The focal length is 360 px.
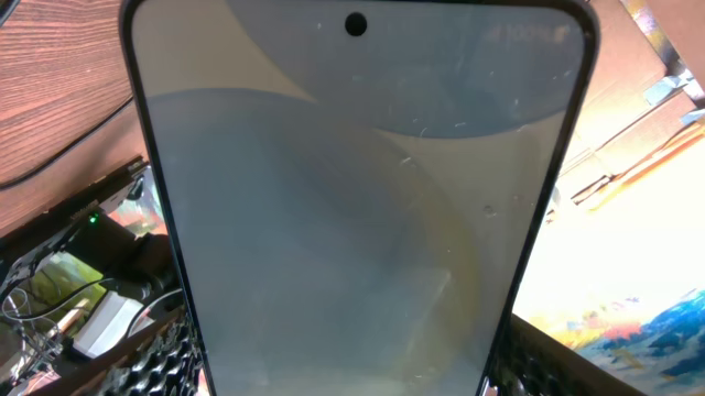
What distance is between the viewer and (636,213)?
962 mm

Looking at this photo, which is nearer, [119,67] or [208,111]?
[208,111]

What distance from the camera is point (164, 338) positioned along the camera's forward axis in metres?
0.077

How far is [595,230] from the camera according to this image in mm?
1014

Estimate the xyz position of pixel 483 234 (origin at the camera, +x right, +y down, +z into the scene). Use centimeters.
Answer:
(2.6, 0.7, 7.1)

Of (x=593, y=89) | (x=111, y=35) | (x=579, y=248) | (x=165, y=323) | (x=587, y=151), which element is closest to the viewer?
(x=165, y=323)

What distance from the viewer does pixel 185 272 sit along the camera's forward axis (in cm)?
7.8

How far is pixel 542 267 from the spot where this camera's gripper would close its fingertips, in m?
1.188

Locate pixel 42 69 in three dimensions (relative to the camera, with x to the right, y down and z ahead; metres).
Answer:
(-0.214, -0.089, 0.244)

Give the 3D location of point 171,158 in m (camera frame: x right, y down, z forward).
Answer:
(-0.034, -0.007, 0.066)

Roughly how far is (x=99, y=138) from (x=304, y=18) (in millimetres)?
439

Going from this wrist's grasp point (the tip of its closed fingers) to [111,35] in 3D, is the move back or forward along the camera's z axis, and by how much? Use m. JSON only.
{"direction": "forward", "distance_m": 0.184}

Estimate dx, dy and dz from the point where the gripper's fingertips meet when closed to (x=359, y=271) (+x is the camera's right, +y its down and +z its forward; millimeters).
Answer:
(2, -18, -19)

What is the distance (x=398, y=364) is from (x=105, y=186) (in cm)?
53.1

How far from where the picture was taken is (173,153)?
6.6 centimetres

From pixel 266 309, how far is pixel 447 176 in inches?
1.97

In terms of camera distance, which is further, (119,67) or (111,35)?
(119,67)

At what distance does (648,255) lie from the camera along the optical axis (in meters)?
1.030

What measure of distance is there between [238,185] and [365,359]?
0.174 feet

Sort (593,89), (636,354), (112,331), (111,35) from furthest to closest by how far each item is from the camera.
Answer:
(636,354) → (593,89) → (112,331) → (111,35)

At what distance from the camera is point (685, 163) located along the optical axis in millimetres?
857

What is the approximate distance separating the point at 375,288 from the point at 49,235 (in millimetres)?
467

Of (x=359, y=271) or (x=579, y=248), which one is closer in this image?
(x=359, y=271)

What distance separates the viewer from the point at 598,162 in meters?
0.904

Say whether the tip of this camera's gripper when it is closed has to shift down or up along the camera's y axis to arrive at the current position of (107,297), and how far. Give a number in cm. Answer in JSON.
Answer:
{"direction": "down", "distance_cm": 9.9}

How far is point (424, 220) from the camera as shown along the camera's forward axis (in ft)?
0.230
